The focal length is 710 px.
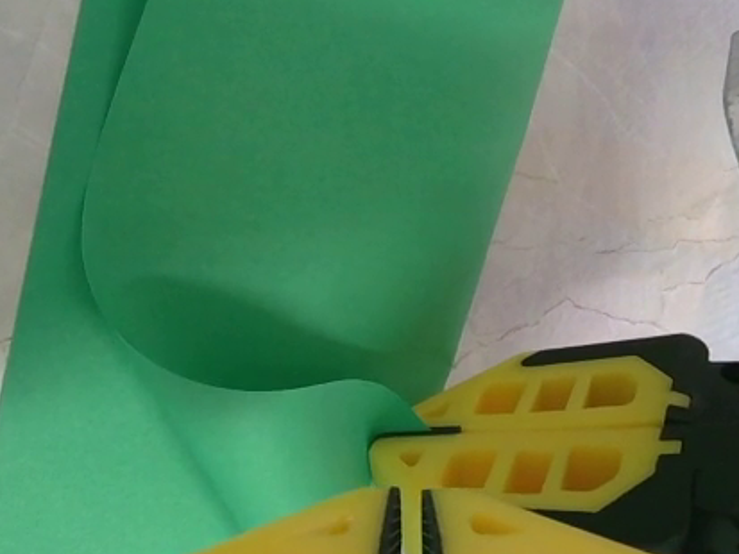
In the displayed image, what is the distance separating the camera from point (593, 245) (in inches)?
7.77

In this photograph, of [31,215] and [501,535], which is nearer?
[501,535]

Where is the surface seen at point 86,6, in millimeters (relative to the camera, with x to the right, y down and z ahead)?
(-39, -37, 96)

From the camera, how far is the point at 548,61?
161 millimetres

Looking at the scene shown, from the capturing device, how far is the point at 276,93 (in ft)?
0.39

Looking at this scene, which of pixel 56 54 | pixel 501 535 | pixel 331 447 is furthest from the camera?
pixel 331 447

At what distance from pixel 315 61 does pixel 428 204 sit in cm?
4.1

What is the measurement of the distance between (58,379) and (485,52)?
0.10 metres

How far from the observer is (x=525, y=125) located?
0.16m

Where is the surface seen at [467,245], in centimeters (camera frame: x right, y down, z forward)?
(2.3, -0.7, 16.0)

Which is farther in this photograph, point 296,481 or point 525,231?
point 525,231

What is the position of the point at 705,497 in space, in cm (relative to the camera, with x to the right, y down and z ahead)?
(5.0, 3.3, 10.3)

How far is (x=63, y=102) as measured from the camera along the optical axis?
98 millimetres

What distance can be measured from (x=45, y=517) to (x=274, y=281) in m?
0.05

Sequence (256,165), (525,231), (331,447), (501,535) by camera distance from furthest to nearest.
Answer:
(525,231) > (331,447) > (256,165) > (501,535)

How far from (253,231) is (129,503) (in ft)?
0.17

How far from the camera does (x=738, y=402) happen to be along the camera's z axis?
0.394 feet

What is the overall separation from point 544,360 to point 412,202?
0.147ft

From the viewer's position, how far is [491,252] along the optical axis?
0.552ft

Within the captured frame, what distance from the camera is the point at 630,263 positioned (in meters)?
0.21

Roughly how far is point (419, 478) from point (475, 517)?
0.06m

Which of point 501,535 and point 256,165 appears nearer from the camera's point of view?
point 501,535

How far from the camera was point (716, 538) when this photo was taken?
0.333 feet
